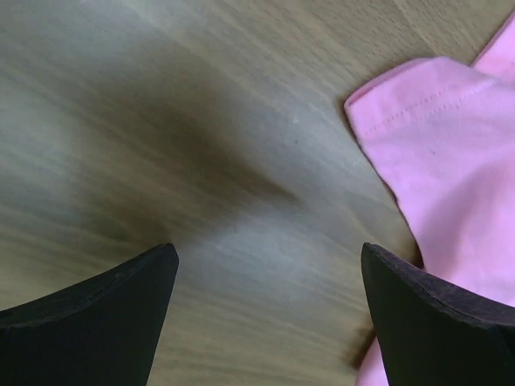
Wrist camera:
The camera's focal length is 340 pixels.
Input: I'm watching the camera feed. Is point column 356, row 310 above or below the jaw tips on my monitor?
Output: below
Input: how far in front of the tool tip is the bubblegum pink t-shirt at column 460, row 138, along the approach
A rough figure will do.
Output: around 6 cm
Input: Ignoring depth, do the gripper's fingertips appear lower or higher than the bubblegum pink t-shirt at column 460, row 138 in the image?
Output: lower
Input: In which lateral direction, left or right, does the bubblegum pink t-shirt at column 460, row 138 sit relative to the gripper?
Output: right
